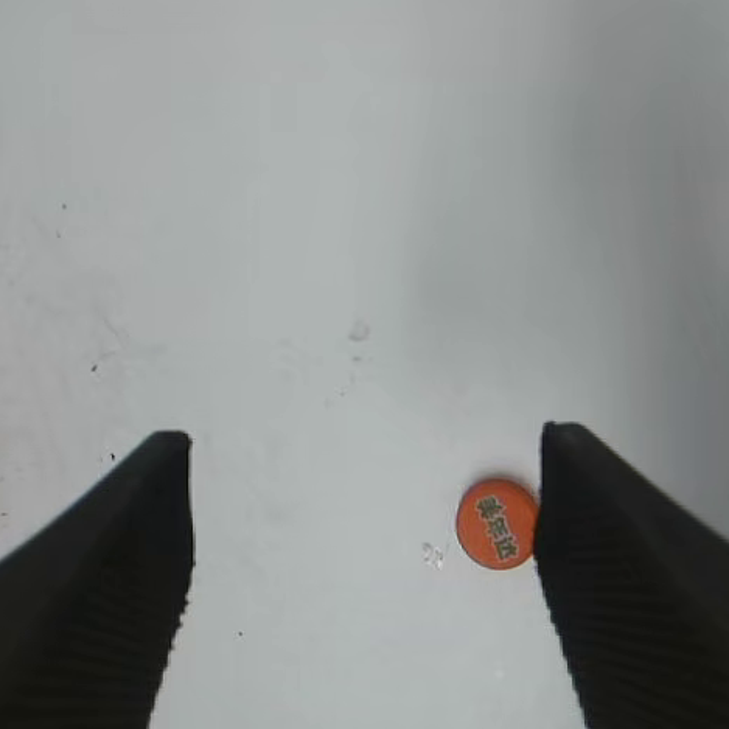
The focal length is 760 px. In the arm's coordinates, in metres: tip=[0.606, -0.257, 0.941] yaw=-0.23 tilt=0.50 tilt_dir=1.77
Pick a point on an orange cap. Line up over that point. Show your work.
Orange cap: pixel (499, 510)
Going straight down, the gripper lands at: (456, 409)
Gap right in the image ≈ 0.015 m
Gap up in the image ≈ -0.033 m
Image right, in the arm's axes = (cos(yaw), sin(yaw)) = (cos(-0.23), sin(-0.23)) = (0.974, -0.228)
Image up, in the arm's axes = (-sin(yaw), cos(yaw)) = (0.228, 0.974)
Move = gap right × image right + gap up × image up = 0.015 × (0.974, -0.228) + (-0.033) × (0.228, 0.974) = (0.007, -0.036) m
Goal = tip + move = (0.606, -0.257) + (0.007, -0.036) = (0.613, -0.293) m
Length of the move = √(0.007² + (-0.036)²) = 0.037 m
Lined up before moving (within 0.02 m)? 0.037 ≥ 0.02, so no
